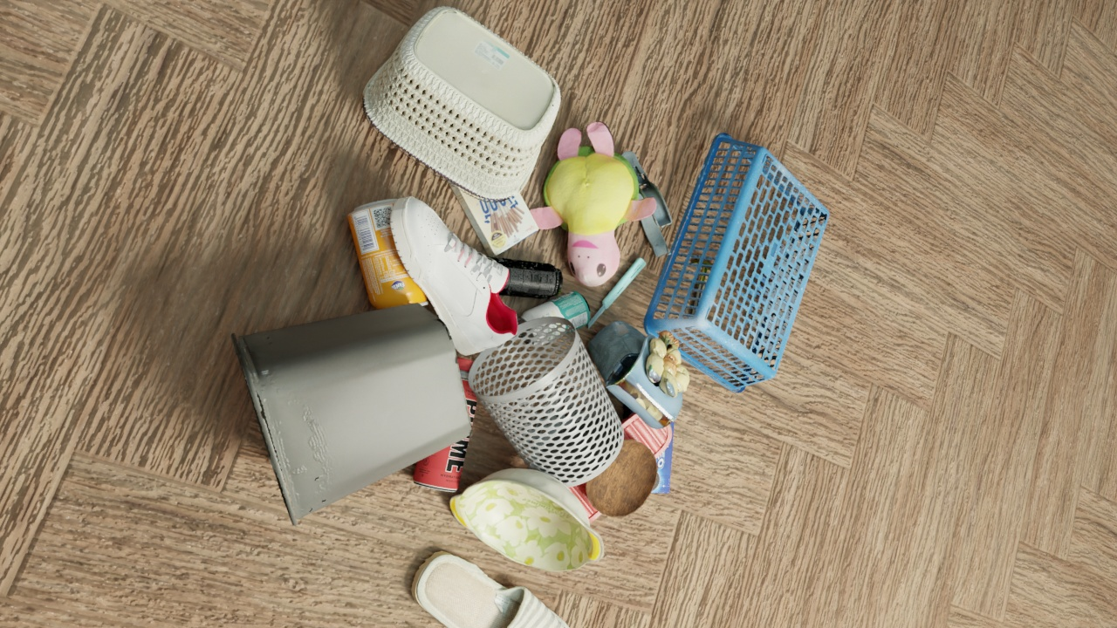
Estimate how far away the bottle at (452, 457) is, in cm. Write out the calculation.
Edge pixels: (464, 357), (434, 489)
Actual size parallel to the image plane ≈ 18.2 cm
Size in pixels = sqrt((464 - 434)^2 + (489 - 357)^2) = 135 px
Focal length ≈ 800 px
Depth = focal length * actual size / size in pixels = 800 * 18.2 / 135 = 107.9 cm
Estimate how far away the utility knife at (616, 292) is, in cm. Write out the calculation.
Edge pixels: (644, 259), (587, 325)
Actual size parallel to the image plane ≈ 13.3 cm
Size in pixels = sqrt((644 - 587)^2 + (325 - 259)^2) = 87 px
Depth = focal length * actual size / size in pixels = 800 * 13.3 / 87 = 122.3 cm
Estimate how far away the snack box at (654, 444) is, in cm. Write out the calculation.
Edge pixels: (631, 414), (666, 493)
Actual size parallel to the image plane ≈ 13.3 cm
Size in pixels = sqrt((666 - 631)^2 + (493 - 414)^2) = 86 px
Depth = focal length * actual size / size in pixels = 800 * 13.3 / 86 = 123.7 cm
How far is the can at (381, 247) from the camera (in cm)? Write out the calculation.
Edge pixels: (367, 203), (400, 305)
Actual size parallel to the image plane ≈ 14.0 cm
Size in pixels = sqrt((400 - 367)^2 + (305 - 203)^2) = 107 px
Depth = focal length * actual size / size in pixels = 800 * 14.0 / 107 = 104.7 cm
